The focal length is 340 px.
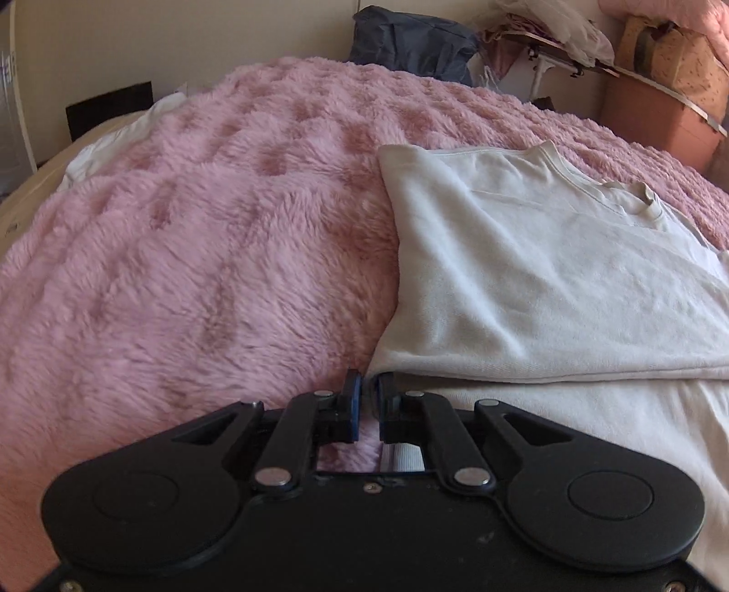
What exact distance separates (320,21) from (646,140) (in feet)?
5.022

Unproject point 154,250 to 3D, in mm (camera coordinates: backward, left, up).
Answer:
(-174, 133, 28)

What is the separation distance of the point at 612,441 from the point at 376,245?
0.174 m

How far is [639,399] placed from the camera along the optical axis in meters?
0.141

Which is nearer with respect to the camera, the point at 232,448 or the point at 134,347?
the point at 232,448

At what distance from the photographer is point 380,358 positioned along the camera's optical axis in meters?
0.147

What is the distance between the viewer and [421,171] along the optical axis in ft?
0.785

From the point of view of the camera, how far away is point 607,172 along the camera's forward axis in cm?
37.5

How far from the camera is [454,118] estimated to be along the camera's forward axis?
1.347 ft

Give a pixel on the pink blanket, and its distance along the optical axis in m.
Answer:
[191, 273], 0.168 m

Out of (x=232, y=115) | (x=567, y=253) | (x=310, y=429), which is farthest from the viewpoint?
(x=232, y=115)

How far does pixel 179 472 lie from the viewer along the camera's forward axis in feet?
0.177

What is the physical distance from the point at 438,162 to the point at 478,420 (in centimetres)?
21.6

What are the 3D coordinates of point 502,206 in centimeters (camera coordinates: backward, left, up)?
(-24.7, -10.0, 7.1)

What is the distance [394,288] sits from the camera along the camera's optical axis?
0.185 m

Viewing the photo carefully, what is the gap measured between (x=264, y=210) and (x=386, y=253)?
0.285 ft

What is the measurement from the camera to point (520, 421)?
0.274 ft

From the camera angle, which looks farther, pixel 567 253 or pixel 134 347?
pixel 567 253

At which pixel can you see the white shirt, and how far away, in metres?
[524,282], 0.188 metres
